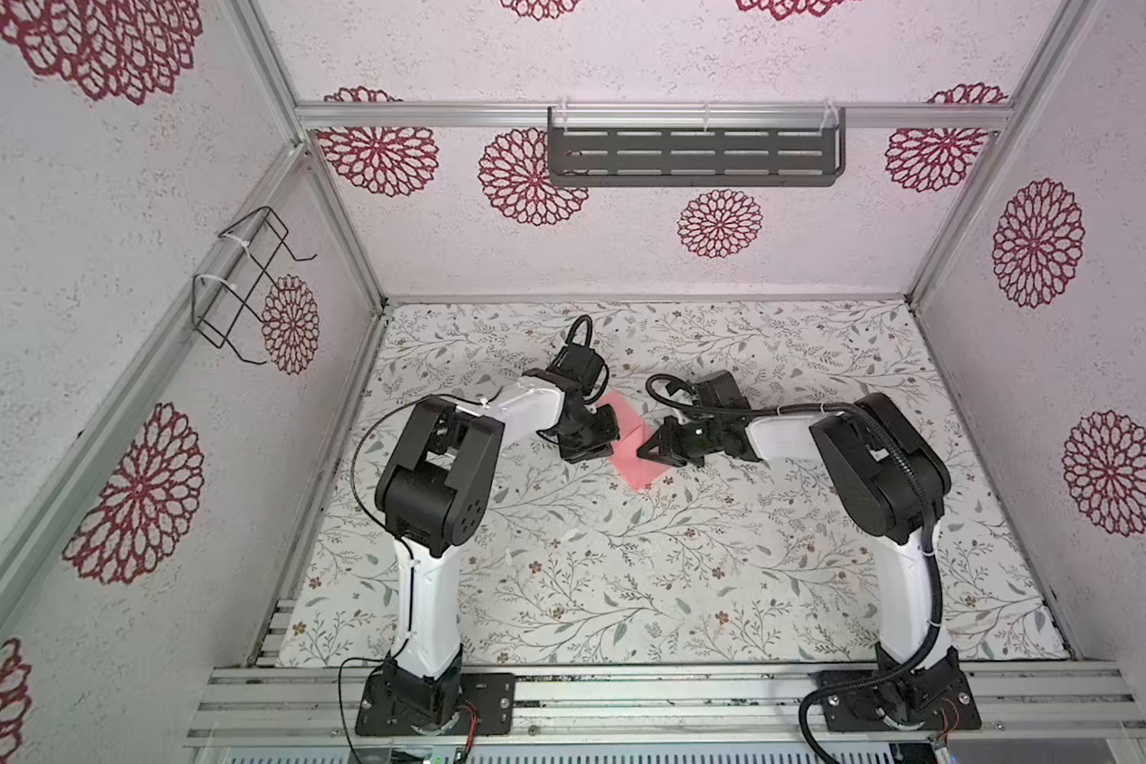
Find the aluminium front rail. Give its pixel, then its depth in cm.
(241, 704), 76.6 cm
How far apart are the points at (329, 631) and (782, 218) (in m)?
1.05
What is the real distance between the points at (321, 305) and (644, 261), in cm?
63.6
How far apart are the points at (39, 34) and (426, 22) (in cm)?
44.5
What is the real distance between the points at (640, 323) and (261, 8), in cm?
80.5
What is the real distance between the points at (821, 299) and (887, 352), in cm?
18.2
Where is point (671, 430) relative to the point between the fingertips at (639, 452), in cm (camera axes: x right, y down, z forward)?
4.9, -5.0, -8.3
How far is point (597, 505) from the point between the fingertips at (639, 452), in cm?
12.0
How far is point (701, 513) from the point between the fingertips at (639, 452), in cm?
14.9
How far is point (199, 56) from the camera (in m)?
0.75
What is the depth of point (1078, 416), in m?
0.85
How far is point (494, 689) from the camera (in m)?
0.76
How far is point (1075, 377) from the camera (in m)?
0.86
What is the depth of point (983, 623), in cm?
82.4
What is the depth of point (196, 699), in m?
0.76
